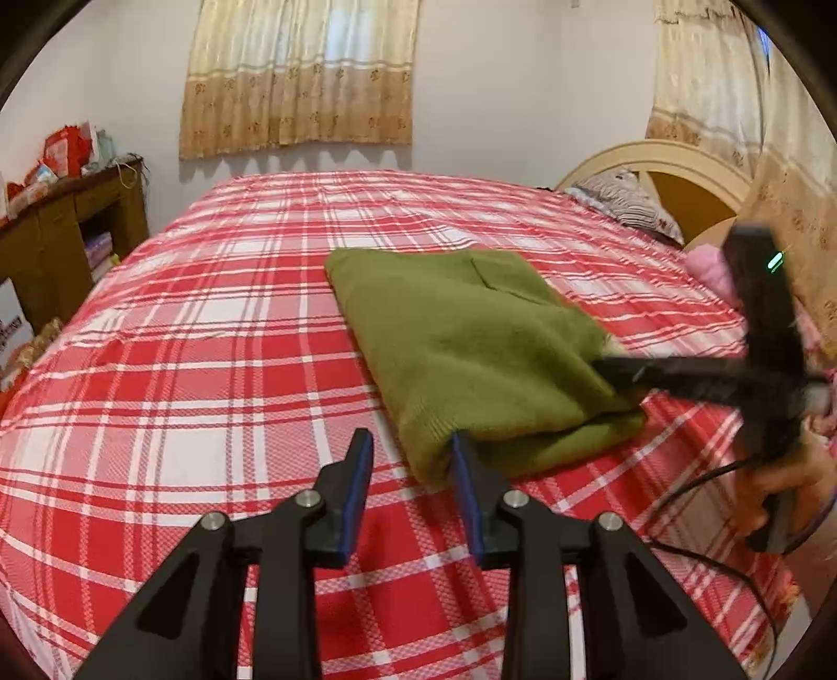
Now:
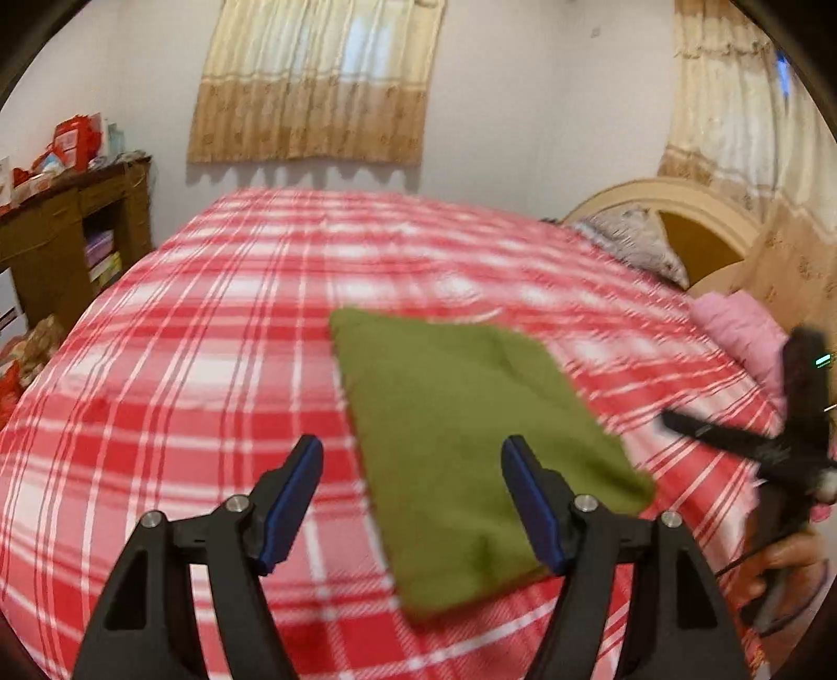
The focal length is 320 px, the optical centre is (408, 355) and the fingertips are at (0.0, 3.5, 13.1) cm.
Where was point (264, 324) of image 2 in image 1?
[270, 271]
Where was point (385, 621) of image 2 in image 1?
[399, 510]
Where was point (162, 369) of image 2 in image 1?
[175, 312]
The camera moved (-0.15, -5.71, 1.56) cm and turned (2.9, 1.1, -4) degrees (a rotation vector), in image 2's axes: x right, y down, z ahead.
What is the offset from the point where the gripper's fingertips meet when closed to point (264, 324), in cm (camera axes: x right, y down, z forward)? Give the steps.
In image 1: (270, 271)
Lens distortion: too large to triangulate
Depth by eye ≈ 32.6 cm
Right of the camera ≈ -15.8 cm
Down from the camera ≈ -3.5 cm
From the fingertips = (right, down, depth) - fingertips = (-15.8, -3.5, 32.6) - (0.0, 3.5, 13.1) = (-15.8, -7.0, 19.5) cm
Would the fingertips close on that exact spot? no
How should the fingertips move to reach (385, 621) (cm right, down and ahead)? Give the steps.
In image 1: (399, 510)
Lens distortion: too large to triangulate
Depth by eye ≈ 12.9 cm
Right of the camera ≈ -1.2 cm
Down from the camera ≈ 14.4 cm
From the fingertips = (right, down, depth) - fingertips = (-1.2, 14.4, 12.9) - (0.0, 3.5, 13.1) = (-1.2, 10.9, -0.2) cm
Would the fingertips close on that exact spot? no
